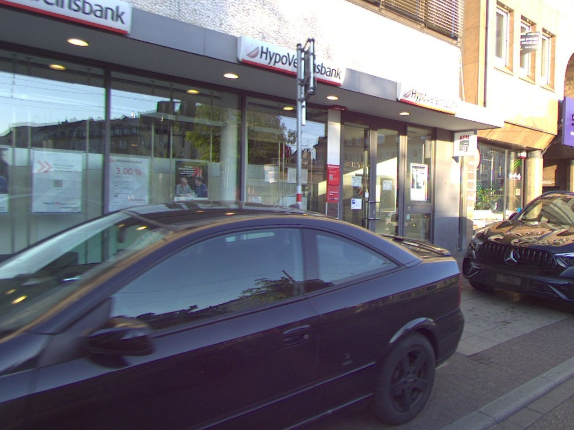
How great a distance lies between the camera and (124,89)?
8067 millimetres

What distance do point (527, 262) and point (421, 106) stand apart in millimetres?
3964

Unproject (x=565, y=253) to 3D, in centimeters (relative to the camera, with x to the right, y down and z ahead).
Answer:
(343, 46, 515)

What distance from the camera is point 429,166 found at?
1068 cm

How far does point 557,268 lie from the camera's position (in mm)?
5349

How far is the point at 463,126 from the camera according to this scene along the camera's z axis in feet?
35.1

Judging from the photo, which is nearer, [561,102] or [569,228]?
[569,228]

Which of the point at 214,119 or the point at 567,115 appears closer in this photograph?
the point at 214,119

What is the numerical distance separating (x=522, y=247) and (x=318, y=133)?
14.8ft

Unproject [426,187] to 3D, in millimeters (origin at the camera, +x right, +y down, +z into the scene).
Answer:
(3427, -640, 10575)

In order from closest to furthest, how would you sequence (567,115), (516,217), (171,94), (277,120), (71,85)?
(516,217) → (171,94) → (71,85) → (277,120) → (567,115)

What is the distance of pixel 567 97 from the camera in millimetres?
13298

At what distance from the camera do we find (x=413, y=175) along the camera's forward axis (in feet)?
34.3

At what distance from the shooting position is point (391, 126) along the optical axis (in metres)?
9.73

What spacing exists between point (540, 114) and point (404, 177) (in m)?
6.03

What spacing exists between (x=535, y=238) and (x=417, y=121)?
17.6ft

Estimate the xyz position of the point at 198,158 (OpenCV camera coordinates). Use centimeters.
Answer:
(-152, -94, 781)

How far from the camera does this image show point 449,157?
1093 centimetres

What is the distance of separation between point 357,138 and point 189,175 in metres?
7.13

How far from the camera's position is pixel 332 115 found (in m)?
8.69

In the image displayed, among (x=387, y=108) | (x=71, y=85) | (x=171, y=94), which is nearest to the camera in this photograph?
(x=171, y=94)

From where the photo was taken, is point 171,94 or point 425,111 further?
point 425,111

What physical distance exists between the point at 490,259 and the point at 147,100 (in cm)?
691
